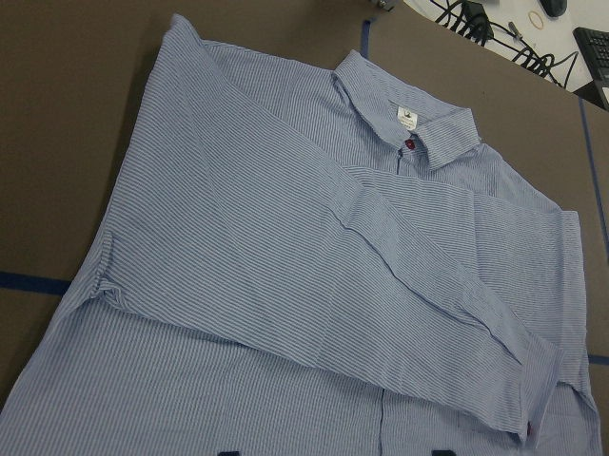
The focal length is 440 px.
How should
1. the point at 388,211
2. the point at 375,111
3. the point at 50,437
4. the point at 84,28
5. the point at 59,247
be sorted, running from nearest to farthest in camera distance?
the point at 50,437
the point at 59,247
the point at 84,28
the point at 388,211
the point at 375,111

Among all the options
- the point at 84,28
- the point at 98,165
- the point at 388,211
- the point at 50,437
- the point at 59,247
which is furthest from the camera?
the point at 388,211

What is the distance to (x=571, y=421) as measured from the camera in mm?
462

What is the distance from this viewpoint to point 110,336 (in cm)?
28.8

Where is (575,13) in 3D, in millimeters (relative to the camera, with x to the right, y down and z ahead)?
(628, -505, 1022)

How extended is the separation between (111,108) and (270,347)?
0.218 m

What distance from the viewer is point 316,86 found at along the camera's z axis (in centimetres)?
43.8

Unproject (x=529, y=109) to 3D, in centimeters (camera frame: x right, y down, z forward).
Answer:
(31.0, -16.7, 61.0)

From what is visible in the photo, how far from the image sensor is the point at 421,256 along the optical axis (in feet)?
1.418

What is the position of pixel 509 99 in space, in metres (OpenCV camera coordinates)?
(0.275, -0.177, 0.595)

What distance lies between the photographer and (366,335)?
369mm

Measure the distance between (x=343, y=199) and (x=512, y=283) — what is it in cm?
22.1

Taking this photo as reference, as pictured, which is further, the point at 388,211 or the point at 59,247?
the point at 388,211

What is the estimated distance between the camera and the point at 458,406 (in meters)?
0.387

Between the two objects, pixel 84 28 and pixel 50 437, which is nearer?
pixel 50 437

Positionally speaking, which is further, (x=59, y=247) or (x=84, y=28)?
(x=84, y=28)

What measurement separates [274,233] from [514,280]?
0.285 m

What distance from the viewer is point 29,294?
0.908ft

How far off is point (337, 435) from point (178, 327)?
148 millimetres

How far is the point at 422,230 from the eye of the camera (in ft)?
1.456

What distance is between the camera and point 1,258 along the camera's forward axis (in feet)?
0.903

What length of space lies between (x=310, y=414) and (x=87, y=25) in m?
0.351

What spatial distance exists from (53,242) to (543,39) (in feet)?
3.254
